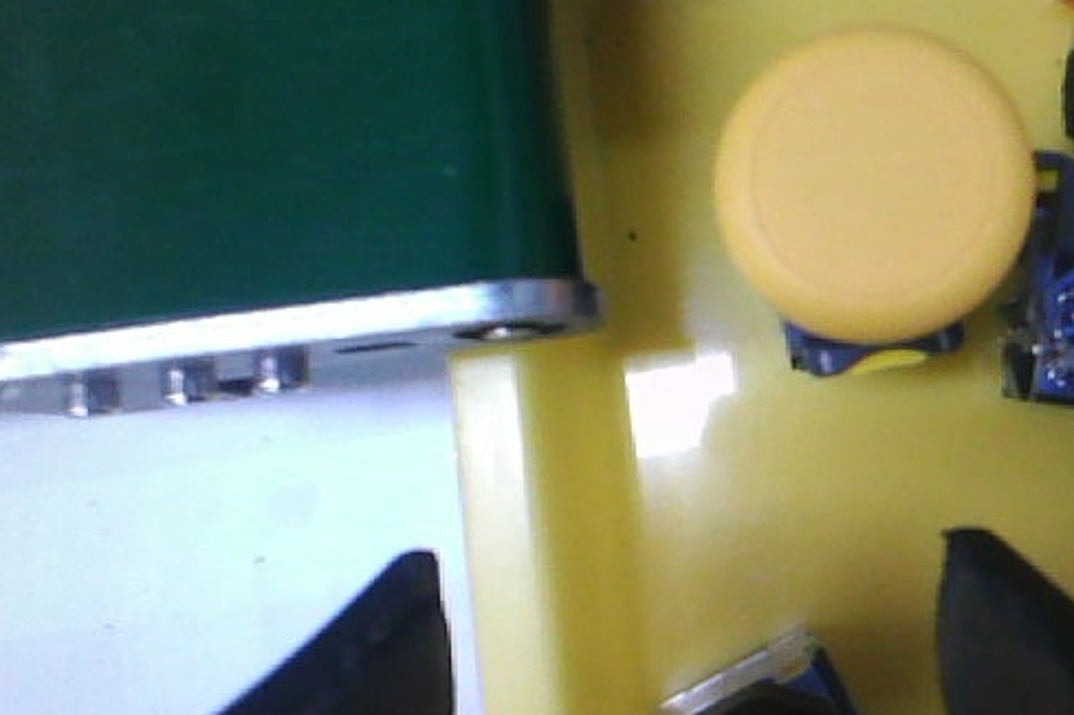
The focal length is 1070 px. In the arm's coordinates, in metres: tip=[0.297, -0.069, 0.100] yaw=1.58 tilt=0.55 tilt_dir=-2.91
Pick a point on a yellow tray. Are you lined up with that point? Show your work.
Yellow tray: pixel (678, 498)
Going straight down, the gripper lands at: (764, 580)
Error right in the picture: about -0.015 m
Error up in the picture: about 0.015 m
Picture right, in the arm's axes = (cos(yaw), sin(yaw)) = (cos(1.58), sin(1.58)) = (-0.009, 1.000)
Picture up, in the arm's axes = (-sin(yaw), cos(yaw)) = (-1.000, -0.009)
Move = error right * picture right + error up * picture up = -0.015 * (-0.009, 1.000) + 0.015 * (-1.000, -0.009) = (-0.015, -0.015) m
Goal = tip + move = (0.297, -0.069) + (-0.015, -0.015) = (0.282, -0.084) m
Length of the move = sqrt((-0.015)^2 + (-0.015)^2) = 0.021 m
Lined up (within 0.02 m)? 0.021 >= 0.02, so no
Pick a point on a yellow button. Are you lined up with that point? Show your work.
Yellow button: pixel (874, 168)
Going straight down, the gripper lands at: (764, 580)
Error right in the picture: about 0.021 m
Error up in the picture: about 0.051 m
Picture right, in the arm's axes = (cos(yaw), sin(yaw)) = (cos(1.58), sin(1.58)) = (-0.009, 1.000)
Picture up, in the arm's axes = (-sin(yaw), cos(yaw)) = (-1.000, -0.009)
Move = error right * picture right + error up * picture up = 0.021 * (-0.009, 1.000) + 0.051 * (-1.000, -0.009) = (-0.051, 0.021) m
Goal = tip + move = (0.297, -0.069) + (-0.051, 0.021) = (0.246, -0.048) m
Length of the move = sqrt((-0.051)^2 + 0.021^2) = 0.055 m
Lined up (within 0.02 m)? 0.055 >= 0.02, so no
